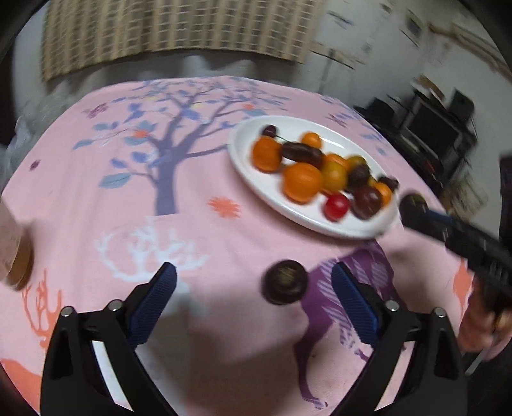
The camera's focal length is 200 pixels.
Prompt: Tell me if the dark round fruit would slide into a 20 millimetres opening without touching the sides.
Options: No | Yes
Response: No

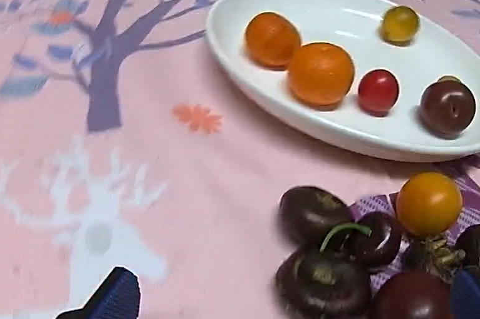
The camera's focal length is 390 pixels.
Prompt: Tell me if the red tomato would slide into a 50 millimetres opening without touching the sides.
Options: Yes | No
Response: Yes

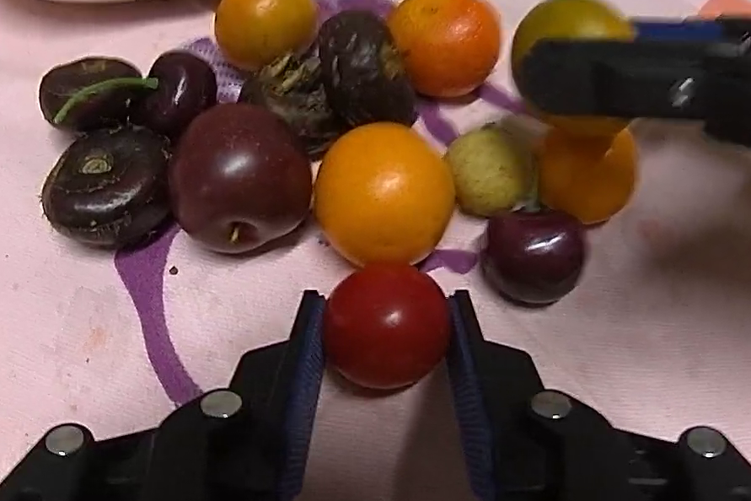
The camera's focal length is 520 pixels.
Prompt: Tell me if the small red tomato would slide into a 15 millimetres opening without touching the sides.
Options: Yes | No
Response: No

